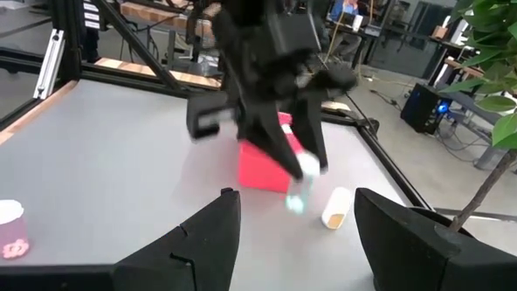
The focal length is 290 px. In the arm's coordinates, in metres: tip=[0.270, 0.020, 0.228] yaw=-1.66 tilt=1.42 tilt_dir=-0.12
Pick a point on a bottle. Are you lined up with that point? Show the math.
Bottle: pixel (300, 189)
Going straight down, the gripper lands: below the image
Offset right in the image: about 0.035 m
Offset up in the image: about 0.154 m
Image right, in the arm's axes = (cos(yaw), sin(yaw)) = (cos(-1.66), sin(-1.66)) = (-0.089, -0.996)
Image up, in the arm's axes = (-sin(yaw), cos(yaw)) = (0.996, -0.089)
Move = offset right * image right + offset up * image up = 0.035 * (-0.089, -0.996) + 0.154 * (0.996, -0.089) = (0.150, -0.049) m
Goal = tip + move = (0.270, 0.020) + (0.150, -0.049) = (0.420, -0.029) m
Distance to move = sqrt(0.150^2 + (-0.049)^2) = 0.158 m
Lined up (within 0.02 m)? 0.158 >= 0.02, so no
